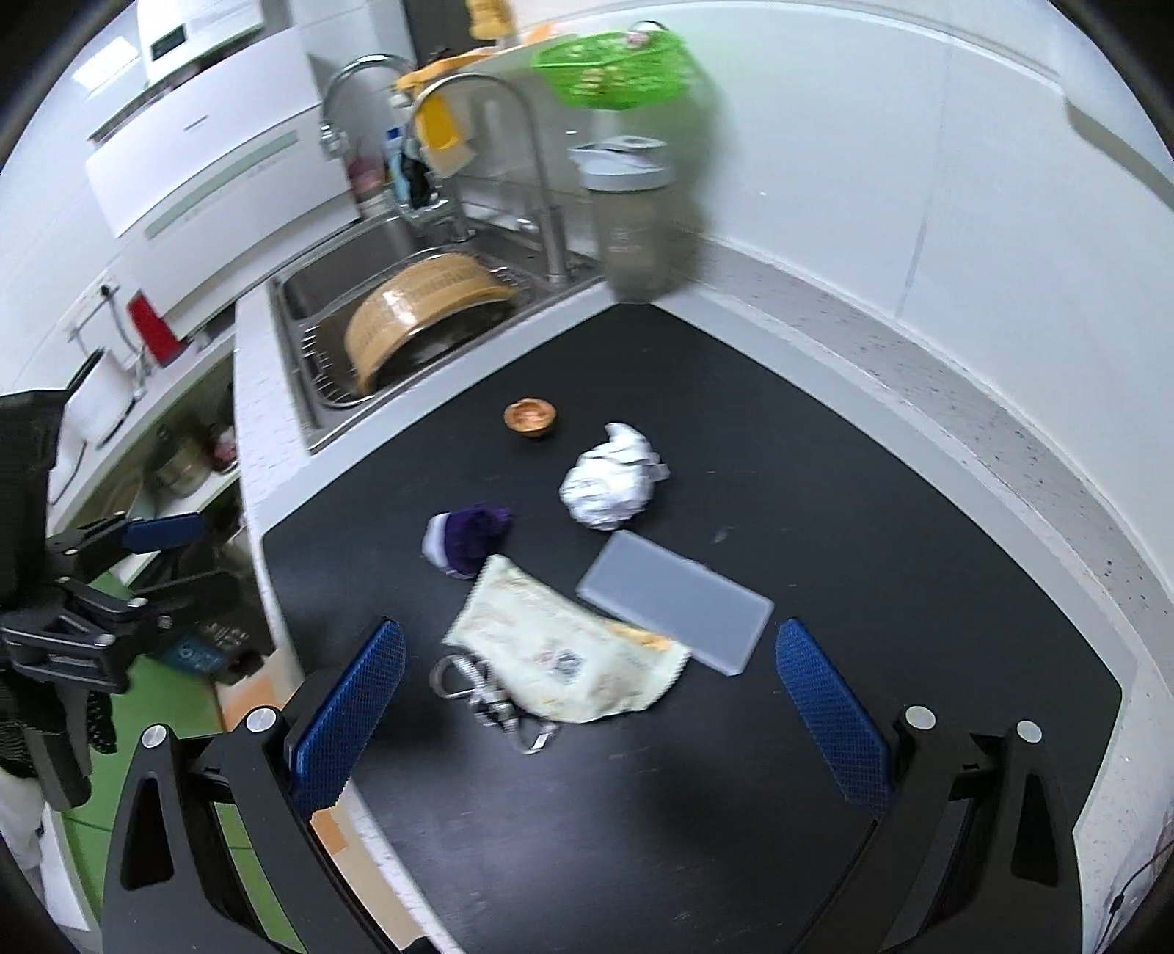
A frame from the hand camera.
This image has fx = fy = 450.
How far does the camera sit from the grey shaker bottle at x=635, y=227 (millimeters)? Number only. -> 370
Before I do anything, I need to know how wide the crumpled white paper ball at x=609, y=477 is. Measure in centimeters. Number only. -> 6.7
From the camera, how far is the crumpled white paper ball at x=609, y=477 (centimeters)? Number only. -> 26.7
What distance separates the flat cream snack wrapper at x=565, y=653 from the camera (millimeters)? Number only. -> 228
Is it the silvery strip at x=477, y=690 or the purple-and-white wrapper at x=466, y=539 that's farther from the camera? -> purple-and-white wrapper
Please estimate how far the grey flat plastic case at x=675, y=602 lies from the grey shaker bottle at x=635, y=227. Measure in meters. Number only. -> 0.336
